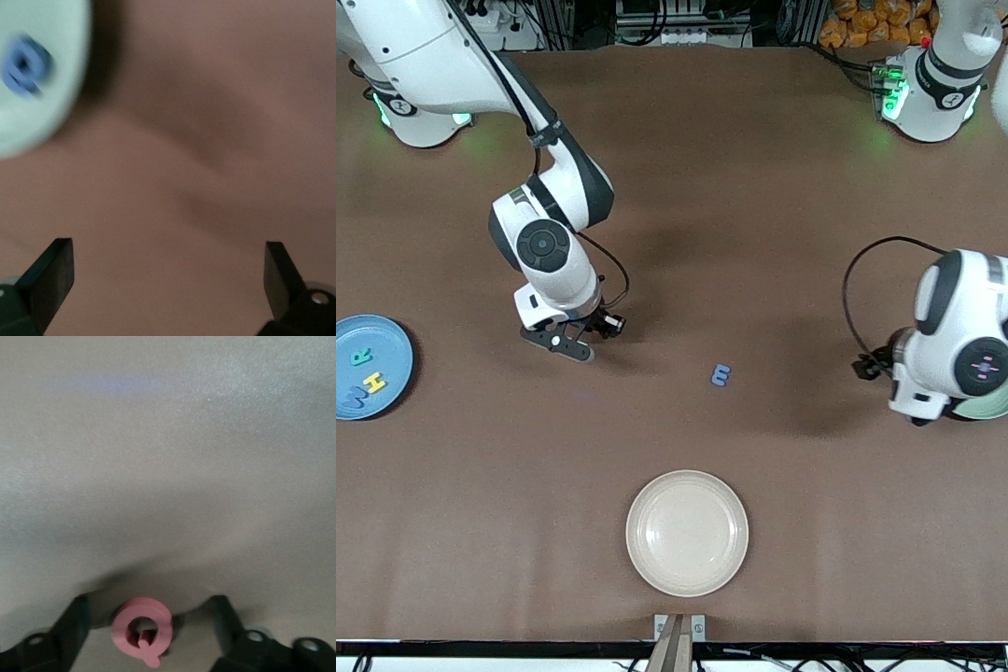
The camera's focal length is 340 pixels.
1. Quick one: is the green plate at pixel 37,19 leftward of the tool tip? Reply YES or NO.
YES.
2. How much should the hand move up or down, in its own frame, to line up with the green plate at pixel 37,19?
A correction of 120 millimeters up.
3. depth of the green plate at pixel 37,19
Depth: 187 millimeters.
